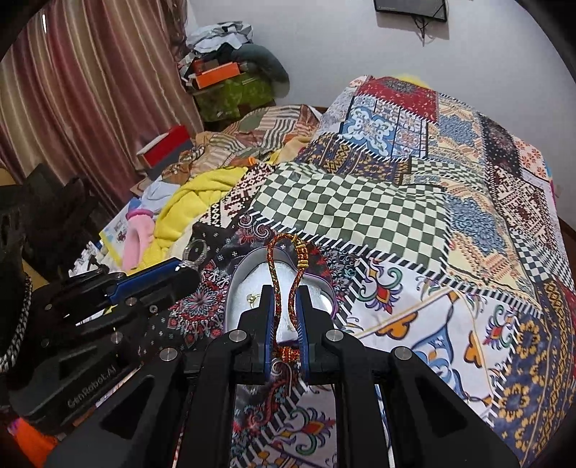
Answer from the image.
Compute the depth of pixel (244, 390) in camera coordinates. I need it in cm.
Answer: about 16.1 centimeters
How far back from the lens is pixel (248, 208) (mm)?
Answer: about 303 millimeters
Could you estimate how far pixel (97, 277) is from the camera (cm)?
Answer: about 11.8 centimeters
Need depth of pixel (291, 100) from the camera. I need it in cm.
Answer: about 150.2 centimeters
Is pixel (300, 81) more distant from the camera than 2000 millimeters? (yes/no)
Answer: no
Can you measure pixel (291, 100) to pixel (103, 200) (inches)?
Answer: about 63.9 inches
